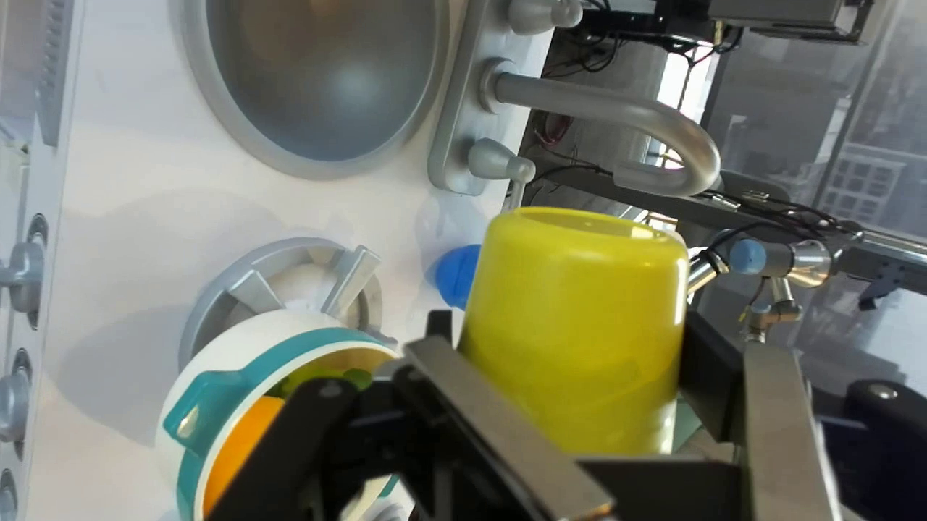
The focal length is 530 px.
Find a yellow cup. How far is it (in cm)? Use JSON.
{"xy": [575, 310], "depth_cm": 11.9}
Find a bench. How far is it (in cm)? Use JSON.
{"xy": [123, 138], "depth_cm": 22.9}
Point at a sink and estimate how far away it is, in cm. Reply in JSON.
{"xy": [326, 80], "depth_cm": 30.2}
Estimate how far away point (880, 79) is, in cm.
270.0
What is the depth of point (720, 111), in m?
3.259
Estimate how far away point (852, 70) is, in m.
2.769
